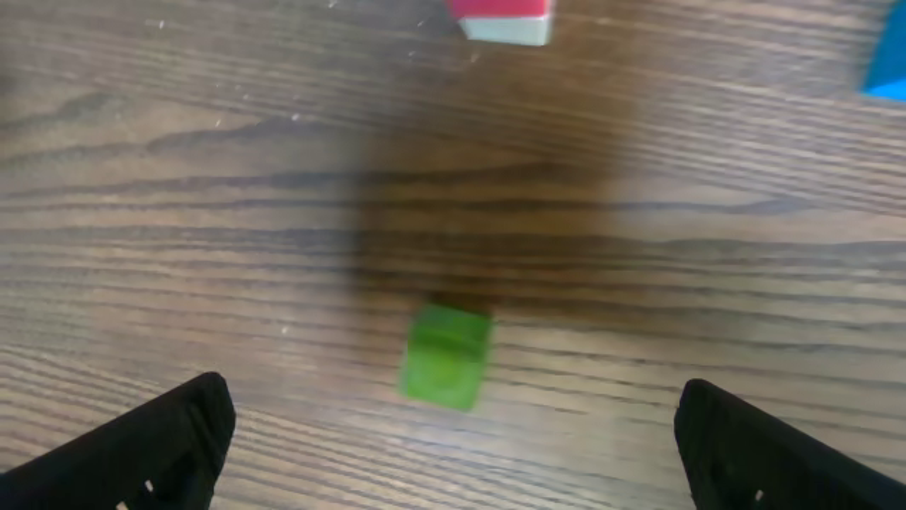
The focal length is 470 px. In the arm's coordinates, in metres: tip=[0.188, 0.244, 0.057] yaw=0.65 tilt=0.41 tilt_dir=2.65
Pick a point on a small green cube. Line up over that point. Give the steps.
Small green cube: pixel (446, 353)
Where the gripper would land: (485, 328)
Offset right in the image ≈ -0.011 m
Offset up in the image ≈ -0.006 m
Image right, in the arm's axes = (cos(yaw), sin(yaw)) = (cos(0.65), sin(0.65)) = (0.796, 0.605)
Image up, in the arm's axes = (-sin(yaw), cos(yaw)) = (-0.605, 0.796)
Move = offset right * image right + offset up * image up = -0.011 * (0.796, 0.605) + (-0.006) * (-0.605, 0.796) = (-0.005, -0.011) m
Goal = tip + move = (0.188, 0.244) + (-0.005, -0.011) = (0.183, 0.233) m
Length of the move = sqrt((-0.005)^2 + (-0.011)^2) = 0.012 m
Lined up before the move (within 0.02 m)? 0.012 < 0.02, so yes
